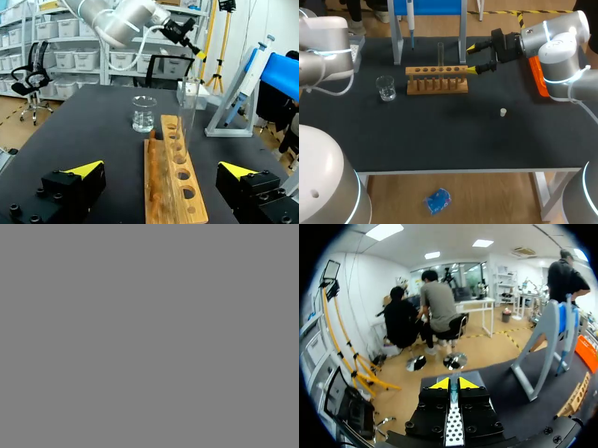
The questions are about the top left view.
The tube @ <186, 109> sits 18.1 cm from the camera.
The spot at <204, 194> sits 25.4 cm from the camera.
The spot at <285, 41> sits 189.5 cm from the camera.
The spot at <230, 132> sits 42.4 cm from the camera.
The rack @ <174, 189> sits 17.7 cm from the camera.
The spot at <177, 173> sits 20.1 cm from the camera.
